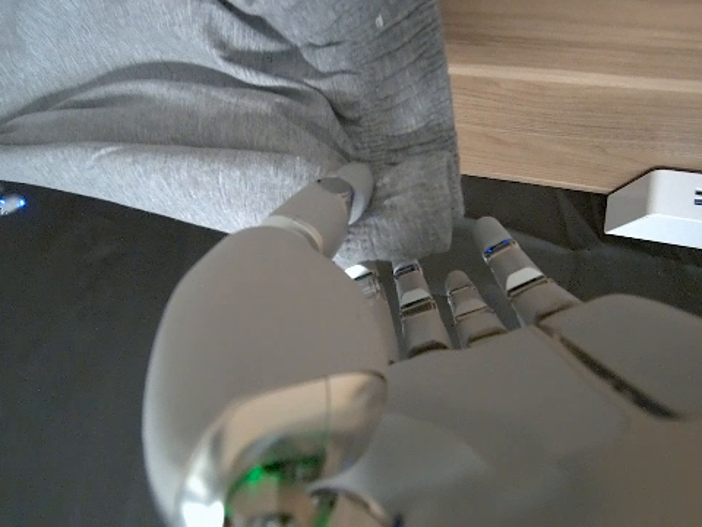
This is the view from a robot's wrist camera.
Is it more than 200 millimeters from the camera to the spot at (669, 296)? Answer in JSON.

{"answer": true}

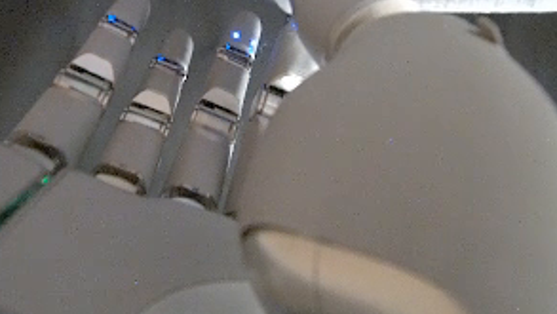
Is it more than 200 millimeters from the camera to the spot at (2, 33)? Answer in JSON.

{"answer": true}

